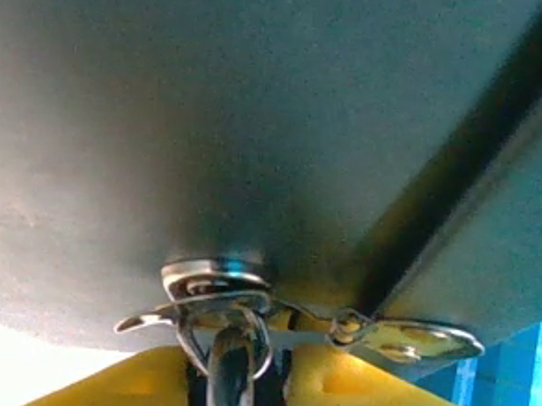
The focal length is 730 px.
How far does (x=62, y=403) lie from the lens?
7.5 centimetres

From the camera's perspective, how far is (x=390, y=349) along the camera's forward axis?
93 millimetres

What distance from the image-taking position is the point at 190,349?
0.076m

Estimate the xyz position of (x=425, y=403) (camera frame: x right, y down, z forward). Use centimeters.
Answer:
(1.6, 2.0, 7.7)

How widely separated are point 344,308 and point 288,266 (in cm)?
1.4

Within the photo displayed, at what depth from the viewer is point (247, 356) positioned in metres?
0.070

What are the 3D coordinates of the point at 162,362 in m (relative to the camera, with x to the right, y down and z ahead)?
(-0.013, 0.018, 0.086)

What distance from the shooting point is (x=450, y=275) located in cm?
7.3

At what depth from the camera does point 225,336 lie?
71 millimetres

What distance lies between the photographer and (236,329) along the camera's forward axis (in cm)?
7.2

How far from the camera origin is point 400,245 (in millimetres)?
68

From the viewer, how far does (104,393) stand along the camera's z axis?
78 millimetres

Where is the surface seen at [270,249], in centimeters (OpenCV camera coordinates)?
(0.0, 0.4, 7.0)

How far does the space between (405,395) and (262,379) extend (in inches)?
0.61
